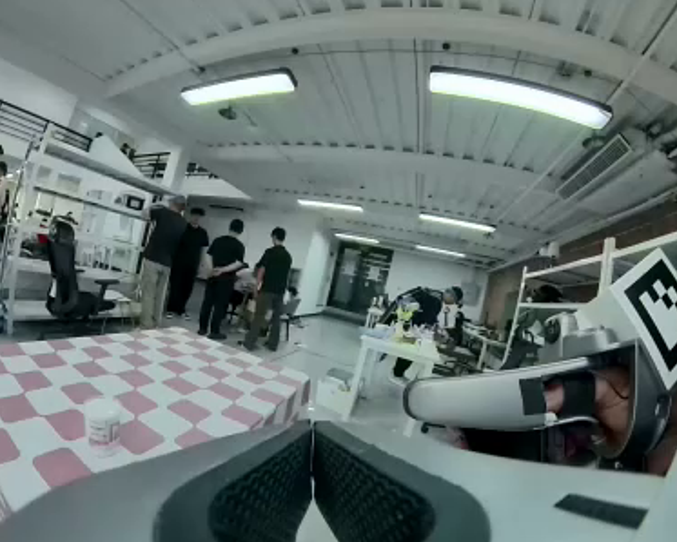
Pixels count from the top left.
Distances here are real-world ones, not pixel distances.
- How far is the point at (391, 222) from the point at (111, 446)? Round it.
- 18 ft
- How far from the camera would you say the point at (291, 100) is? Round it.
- 9 ft
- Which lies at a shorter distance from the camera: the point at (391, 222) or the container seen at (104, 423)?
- the container seen at (104, 423)
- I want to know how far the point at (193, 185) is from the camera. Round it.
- 18 ft
